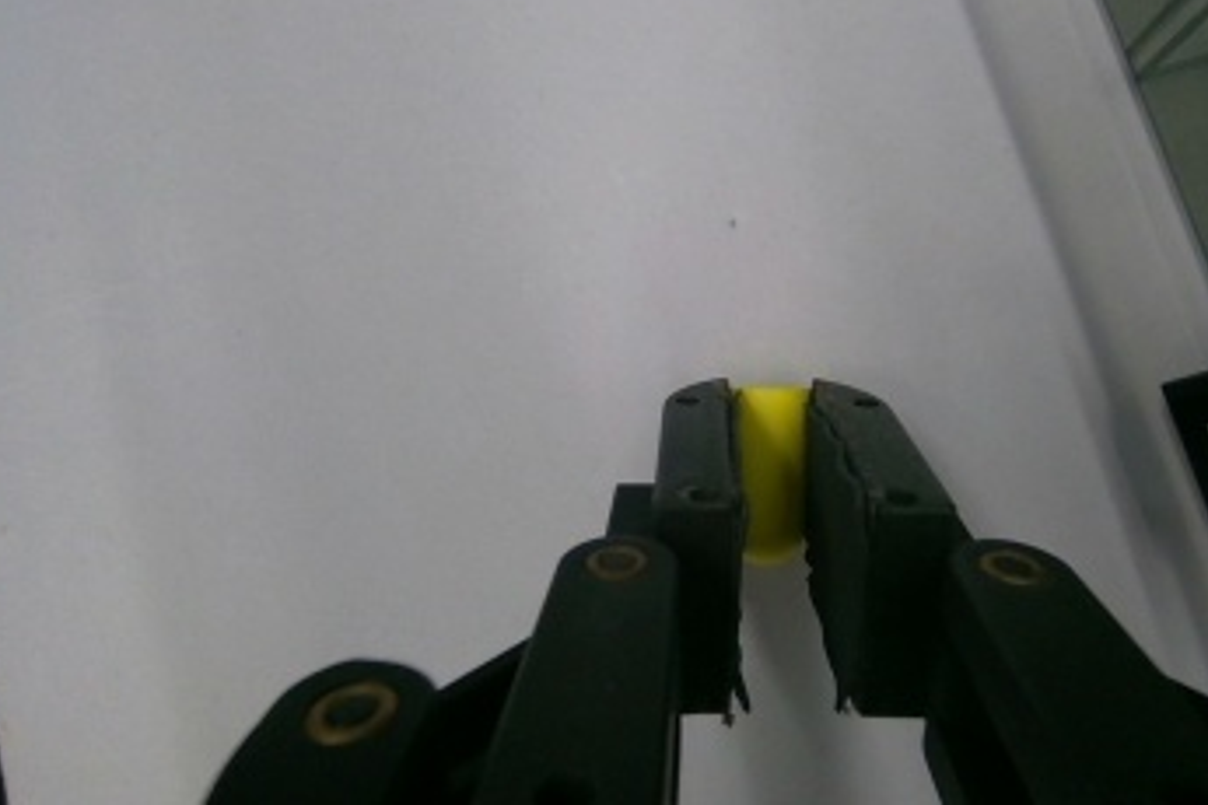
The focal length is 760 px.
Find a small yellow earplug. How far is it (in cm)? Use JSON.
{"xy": [772, 404], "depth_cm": 9.4}
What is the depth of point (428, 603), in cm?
11.5
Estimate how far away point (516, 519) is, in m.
0.115
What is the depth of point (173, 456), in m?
0.120
